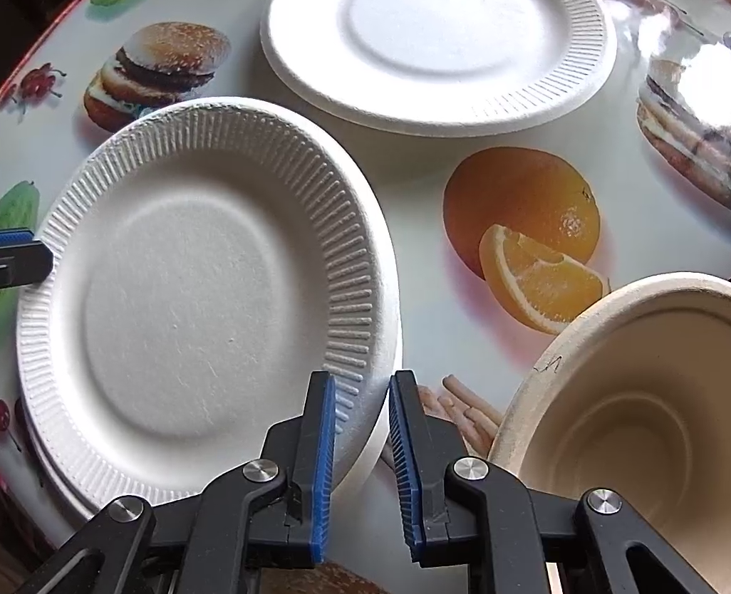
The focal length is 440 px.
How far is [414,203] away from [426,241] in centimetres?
1.7

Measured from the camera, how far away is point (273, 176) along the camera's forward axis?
153 mm

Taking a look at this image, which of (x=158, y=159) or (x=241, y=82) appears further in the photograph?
(x=241, y=82)

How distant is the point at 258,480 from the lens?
7.7 centimetres

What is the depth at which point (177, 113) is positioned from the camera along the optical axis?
0.158 metres

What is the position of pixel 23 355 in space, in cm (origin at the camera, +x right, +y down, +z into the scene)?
(-14.9, 2.8, 14.8)

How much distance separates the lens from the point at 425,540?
2.64 inches

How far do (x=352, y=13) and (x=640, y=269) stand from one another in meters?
0.183

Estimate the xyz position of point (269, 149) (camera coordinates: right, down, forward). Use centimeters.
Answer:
(-3.5, -5.4, 15.2)

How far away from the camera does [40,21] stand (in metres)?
0.663

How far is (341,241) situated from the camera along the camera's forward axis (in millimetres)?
141

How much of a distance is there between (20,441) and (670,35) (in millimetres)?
428

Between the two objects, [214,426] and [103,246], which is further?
[103,246]

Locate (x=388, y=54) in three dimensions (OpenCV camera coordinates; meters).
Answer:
(0.011, -0.112, 0.181)

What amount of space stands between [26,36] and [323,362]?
1.169 m

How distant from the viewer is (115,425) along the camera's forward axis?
0.489ft

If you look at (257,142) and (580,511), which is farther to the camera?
(257,142)

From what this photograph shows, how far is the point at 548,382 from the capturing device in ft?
0.344

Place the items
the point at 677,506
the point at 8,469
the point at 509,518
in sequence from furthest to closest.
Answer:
the point at 8,469, the point at 677,506, the point at 509,518

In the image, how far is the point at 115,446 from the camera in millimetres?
147

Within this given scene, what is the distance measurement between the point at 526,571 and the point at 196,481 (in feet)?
0.402

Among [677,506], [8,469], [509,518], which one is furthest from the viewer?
[8,469]

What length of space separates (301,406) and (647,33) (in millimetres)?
267
